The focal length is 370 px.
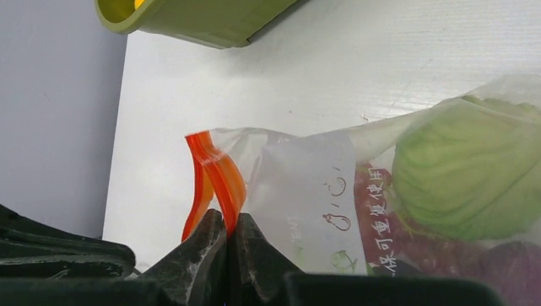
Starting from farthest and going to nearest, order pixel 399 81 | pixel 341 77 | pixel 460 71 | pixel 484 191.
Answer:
pixel 341 77
pixel 399 81
pixel 460 71
pixel 484 191

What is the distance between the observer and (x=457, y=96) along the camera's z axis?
1.040 ft

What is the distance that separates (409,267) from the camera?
26.0 centimetres

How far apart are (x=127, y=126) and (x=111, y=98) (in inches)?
3.27

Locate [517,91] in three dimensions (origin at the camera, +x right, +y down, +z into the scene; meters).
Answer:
(0.184, -0.045, 0.292)

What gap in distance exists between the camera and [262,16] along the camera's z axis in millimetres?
407

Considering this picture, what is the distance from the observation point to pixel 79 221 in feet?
2.24

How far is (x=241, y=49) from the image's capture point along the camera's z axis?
0.48 m

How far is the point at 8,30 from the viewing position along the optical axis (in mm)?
543

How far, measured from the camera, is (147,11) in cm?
32.5

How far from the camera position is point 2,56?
0.54 metres

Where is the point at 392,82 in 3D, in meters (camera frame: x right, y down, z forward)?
(0.112, -0.065, 0.352)

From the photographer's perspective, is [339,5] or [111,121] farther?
[111,121]

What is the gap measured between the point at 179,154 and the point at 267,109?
180 mm

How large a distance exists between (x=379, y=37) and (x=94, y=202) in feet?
1.98

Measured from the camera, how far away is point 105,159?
699 millimetres

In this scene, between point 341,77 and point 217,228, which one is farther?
point 341,77

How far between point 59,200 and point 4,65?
25.2 centimetres

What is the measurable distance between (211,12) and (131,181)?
0.38 metres

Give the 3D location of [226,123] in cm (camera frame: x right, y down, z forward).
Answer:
(-6.0, -3.9, 48.7)

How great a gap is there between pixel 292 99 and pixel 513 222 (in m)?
0.24

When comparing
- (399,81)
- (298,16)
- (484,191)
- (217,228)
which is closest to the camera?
(217,228)

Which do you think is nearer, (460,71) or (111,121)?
(460,71)
